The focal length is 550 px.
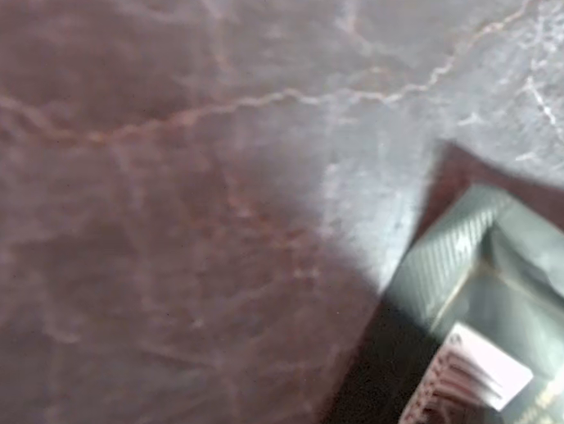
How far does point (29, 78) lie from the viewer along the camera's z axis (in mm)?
63

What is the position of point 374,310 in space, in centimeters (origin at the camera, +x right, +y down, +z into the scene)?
(1.4, 1.4, 8.5)

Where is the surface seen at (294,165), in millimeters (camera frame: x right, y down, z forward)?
(2, -6, 73)

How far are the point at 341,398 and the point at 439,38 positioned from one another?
5.2 centimetres

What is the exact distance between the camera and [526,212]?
0.273ft

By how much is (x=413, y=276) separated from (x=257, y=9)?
43mm

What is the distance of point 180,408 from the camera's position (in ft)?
0.273

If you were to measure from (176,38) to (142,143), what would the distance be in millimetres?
11

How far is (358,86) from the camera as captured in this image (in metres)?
0.070

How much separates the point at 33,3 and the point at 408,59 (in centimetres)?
4.0

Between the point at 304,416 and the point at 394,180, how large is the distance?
0.117 feet

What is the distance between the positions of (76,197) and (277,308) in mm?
27

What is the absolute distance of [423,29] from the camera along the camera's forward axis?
0.227 ft

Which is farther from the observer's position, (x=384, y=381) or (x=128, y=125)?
(x=384, y=381)

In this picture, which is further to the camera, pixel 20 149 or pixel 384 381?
pixel 384 381

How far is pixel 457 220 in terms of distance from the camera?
8.2 cm

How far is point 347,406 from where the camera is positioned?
90 millimetres

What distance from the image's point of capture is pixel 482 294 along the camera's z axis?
0.087 metres

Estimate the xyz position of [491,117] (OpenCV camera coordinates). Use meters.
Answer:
(0.031, -0.013, 0.077)

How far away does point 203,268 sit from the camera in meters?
0.076
